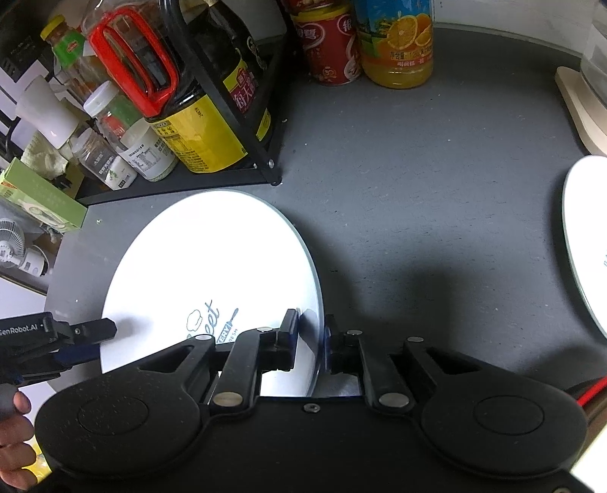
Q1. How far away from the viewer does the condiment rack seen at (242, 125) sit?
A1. Approximately 18.3 cm.

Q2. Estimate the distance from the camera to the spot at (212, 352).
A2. Approximately 8.3 cm.

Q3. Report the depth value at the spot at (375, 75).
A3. Approximately 25.5 cm.

